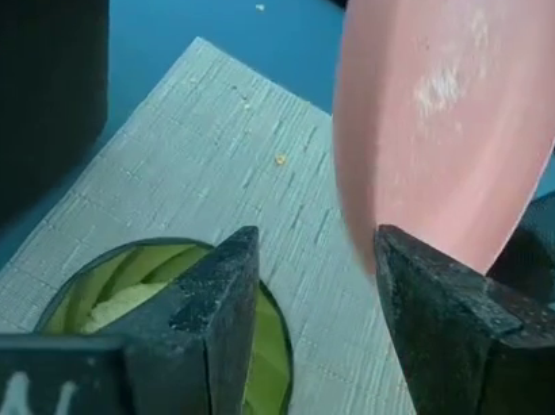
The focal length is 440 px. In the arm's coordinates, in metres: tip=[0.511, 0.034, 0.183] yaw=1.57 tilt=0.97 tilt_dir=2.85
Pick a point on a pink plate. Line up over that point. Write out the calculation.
Pink plate: at (471, 10)
Going straight down, the gripper lands at: (181, 364)
Error right in the image ≈ 0.047 m
Error up in the image ≈ 0.084 m
Image right, in the arm's axes = (cos(yaw), sin(yaw)) = (cos(1.57), sin(1.57)) = (0.001, 1.000)
Image up, in the arm's axes = (-sin(yaw), cos(yaw)) = (-1.000, 0.001)
Move = error right * image right + error up * image up = 0.047 * (0.001, 1.000) + 0.084 * (-1.000, 0.001) = (-0.084, 0.047) m
Goal = tip + move = (0.511, 0.034) + (-0.084, 0.047) = (0.427, 0.081) m
Distance to move = sqrt((-0.084)^2 + 0.047^2) = 0.096 m
Lined up already (within 0.02 m)? 0.096 >= 0.02, so no
